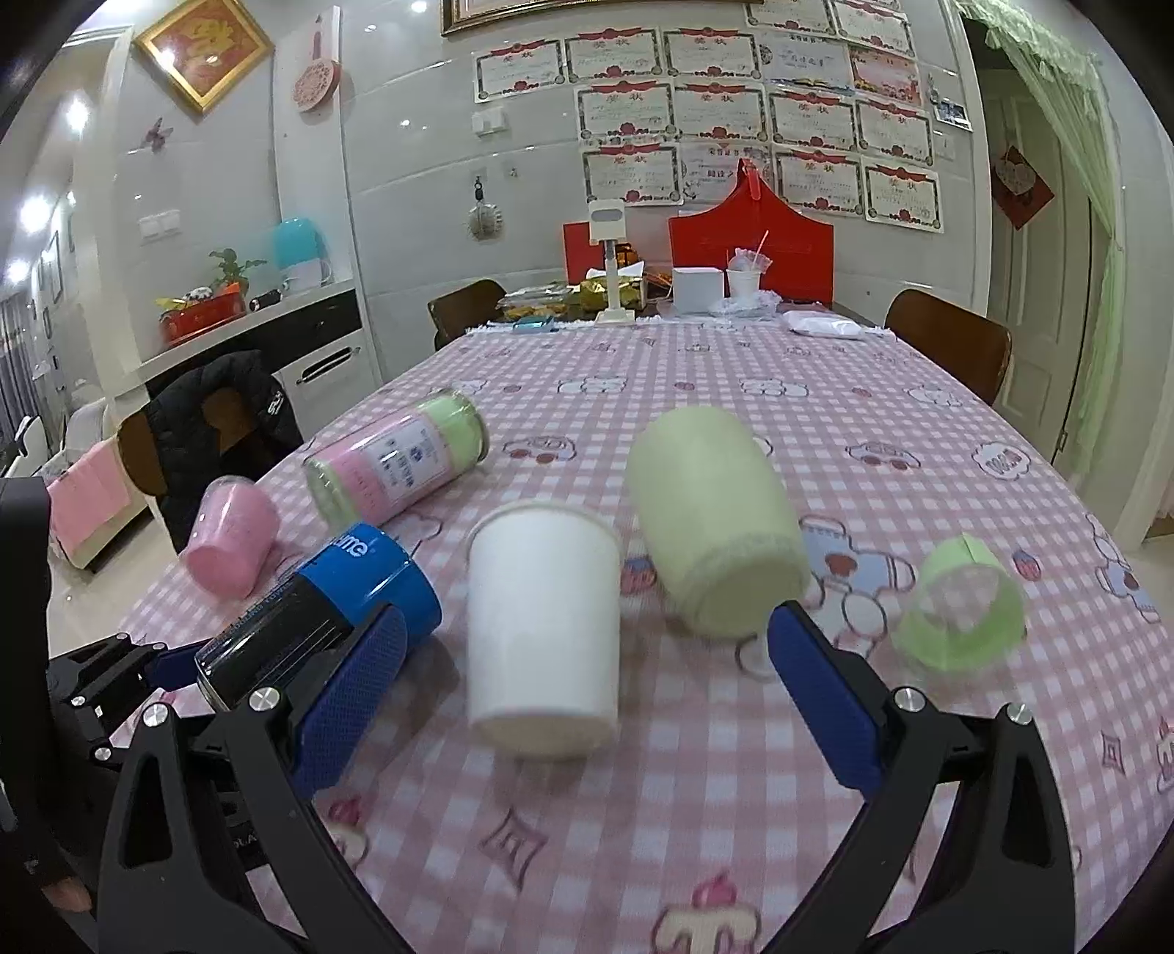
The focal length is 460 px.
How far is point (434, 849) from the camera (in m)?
0.12
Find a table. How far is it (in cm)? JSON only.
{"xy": [734, 382], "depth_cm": 48.3}
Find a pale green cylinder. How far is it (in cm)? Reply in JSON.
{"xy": [712, 514], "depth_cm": 17.8}
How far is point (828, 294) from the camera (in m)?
0.94
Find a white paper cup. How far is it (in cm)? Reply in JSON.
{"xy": [543, 624], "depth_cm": 15.0}
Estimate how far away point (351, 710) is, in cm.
7.7
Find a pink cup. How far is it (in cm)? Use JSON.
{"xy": [227, 543], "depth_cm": 22.0}
